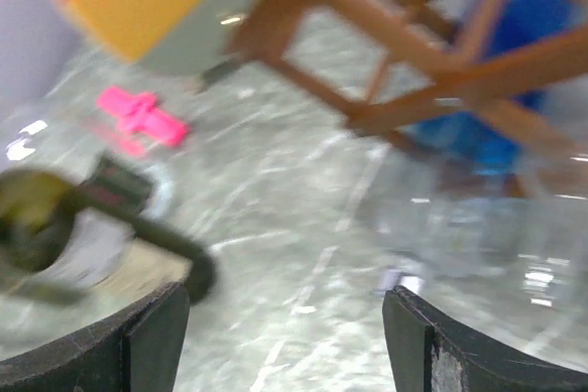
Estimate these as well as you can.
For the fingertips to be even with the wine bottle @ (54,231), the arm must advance 10.7 centimetres.
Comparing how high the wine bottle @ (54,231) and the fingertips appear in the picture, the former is higher.
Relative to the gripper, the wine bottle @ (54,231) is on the left.
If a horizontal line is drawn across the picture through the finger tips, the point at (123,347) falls below it.
